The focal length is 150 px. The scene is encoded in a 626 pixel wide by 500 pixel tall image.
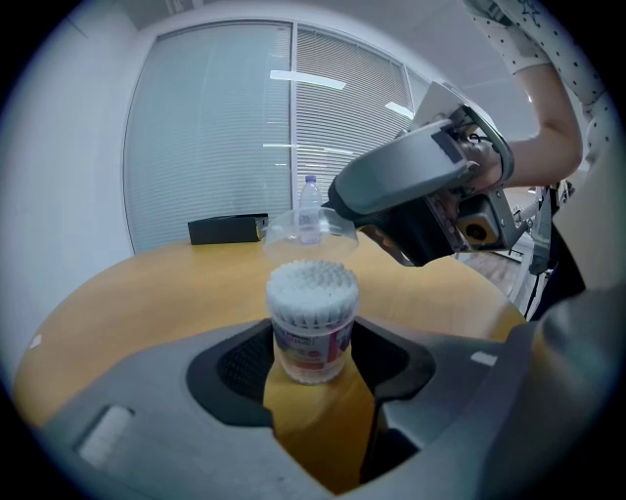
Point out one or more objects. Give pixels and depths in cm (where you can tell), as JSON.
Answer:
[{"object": "clear plastic lid", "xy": [310, 227]}, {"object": "container", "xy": [313, 324], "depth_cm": 6.1}]

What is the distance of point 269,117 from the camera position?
0.670 metres

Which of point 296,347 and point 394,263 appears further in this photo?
point 394,263

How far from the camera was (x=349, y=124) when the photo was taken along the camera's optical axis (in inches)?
32.42

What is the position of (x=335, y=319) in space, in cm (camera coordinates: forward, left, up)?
(6.4, -1.1, -3.4)

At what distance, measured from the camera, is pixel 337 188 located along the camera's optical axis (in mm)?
66

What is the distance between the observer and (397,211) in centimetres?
10.0

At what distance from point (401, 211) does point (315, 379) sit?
0.134 meters

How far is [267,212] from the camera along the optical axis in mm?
833

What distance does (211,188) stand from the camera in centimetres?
69.1

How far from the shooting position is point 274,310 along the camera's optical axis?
0.067 metres

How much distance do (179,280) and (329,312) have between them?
295 mm

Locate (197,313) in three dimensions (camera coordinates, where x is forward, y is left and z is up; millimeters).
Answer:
(142, 141, -82)

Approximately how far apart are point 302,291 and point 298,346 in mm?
30

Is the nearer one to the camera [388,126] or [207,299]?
[207,299]

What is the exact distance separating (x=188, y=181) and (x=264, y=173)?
1.445 ft

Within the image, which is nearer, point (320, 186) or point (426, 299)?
point (426, 299)

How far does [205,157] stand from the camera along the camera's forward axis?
0.629 meters
